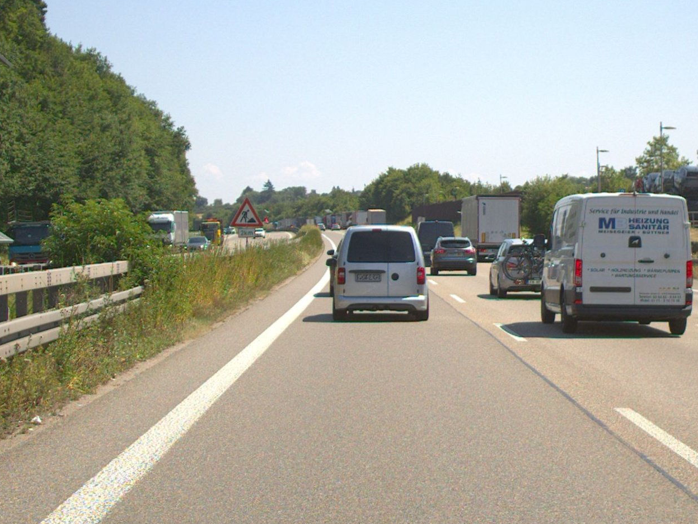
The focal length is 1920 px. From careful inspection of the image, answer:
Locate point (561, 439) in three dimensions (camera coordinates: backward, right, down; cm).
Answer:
(-1515, 168, 139)

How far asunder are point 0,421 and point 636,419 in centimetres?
568

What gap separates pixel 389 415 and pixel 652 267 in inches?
512

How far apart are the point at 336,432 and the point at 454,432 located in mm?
975

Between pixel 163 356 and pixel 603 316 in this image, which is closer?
pixel 163 356

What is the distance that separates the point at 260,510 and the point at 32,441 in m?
4.30

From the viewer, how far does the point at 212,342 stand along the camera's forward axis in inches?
1141

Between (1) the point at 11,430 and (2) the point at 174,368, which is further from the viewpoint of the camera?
(2) the point at 174,368

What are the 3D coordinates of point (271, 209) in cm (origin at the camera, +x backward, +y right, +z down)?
(-6626, -267, -178)

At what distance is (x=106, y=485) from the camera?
480 inches

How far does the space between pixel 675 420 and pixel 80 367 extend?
19.8 ft

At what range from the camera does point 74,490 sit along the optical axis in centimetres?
1193

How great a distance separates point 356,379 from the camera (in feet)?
70.3

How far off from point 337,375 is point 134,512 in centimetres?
1117

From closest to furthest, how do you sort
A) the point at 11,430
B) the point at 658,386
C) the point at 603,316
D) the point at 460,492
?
the point at 460,492, the point at 11,430, the point at 658,386, the point at 603,316

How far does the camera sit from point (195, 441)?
1490 centimetres

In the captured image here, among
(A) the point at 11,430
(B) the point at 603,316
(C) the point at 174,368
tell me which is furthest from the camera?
(B) the point at 603,316

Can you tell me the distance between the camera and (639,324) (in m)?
30.1

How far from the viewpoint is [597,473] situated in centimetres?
1284

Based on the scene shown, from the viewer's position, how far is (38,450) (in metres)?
14.3

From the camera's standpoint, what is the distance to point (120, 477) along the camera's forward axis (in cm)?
1263

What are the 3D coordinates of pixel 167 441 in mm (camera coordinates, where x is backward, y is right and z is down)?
(-14882, -1401, 1376)
